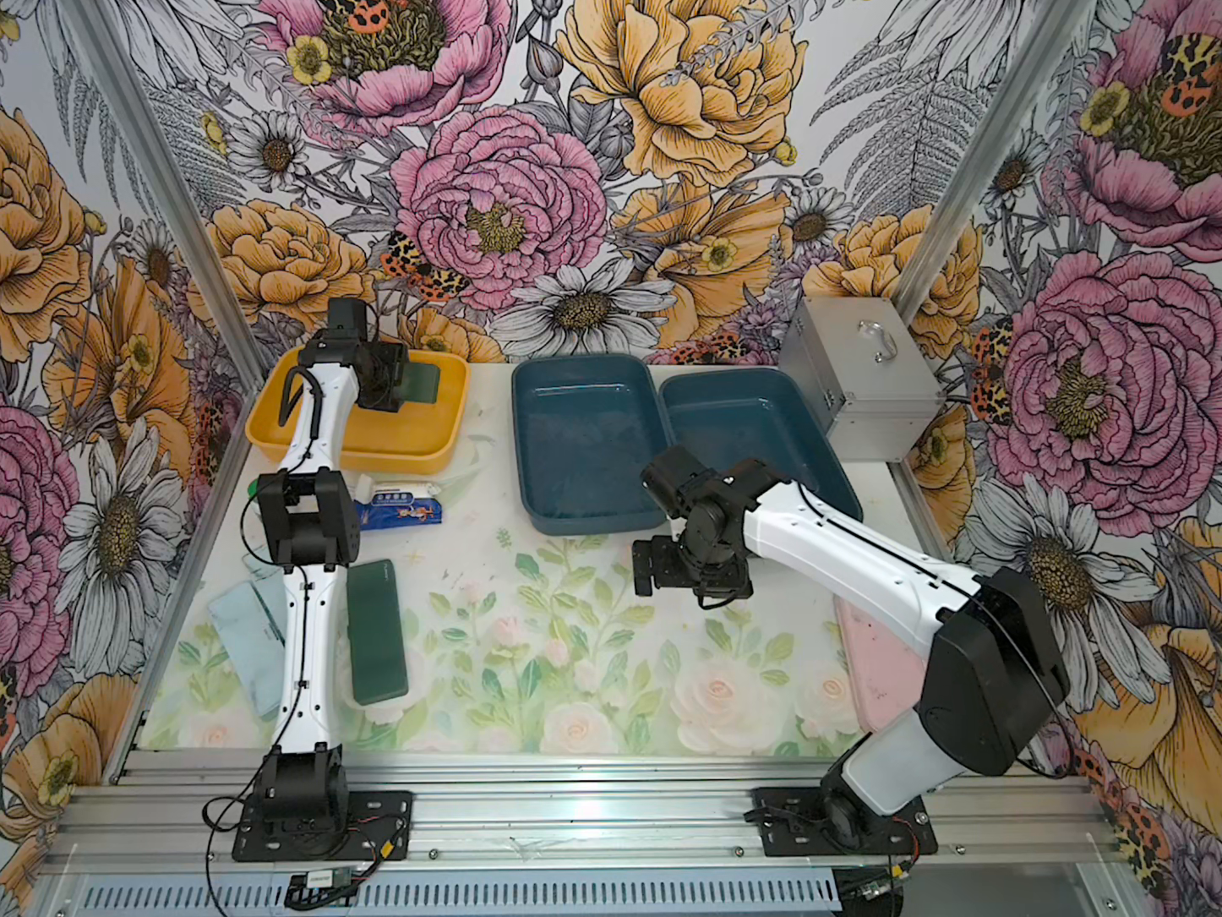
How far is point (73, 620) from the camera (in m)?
0.783
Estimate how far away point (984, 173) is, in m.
0.945
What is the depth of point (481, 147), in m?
0.941
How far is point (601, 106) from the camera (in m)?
0.900
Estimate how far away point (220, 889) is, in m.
0.717
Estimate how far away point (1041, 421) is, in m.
0.853
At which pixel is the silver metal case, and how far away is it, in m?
(853, 360), 1.047 m
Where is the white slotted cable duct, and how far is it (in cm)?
(379, 895), 71.8 cm
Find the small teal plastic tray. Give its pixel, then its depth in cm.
(559, 400), 117.6 cm
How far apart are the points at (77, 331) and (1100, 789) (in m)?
1.357
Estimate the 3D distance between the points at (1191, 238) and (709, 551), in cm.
58.5
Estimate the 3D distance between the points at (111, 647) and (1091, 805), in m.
1.256
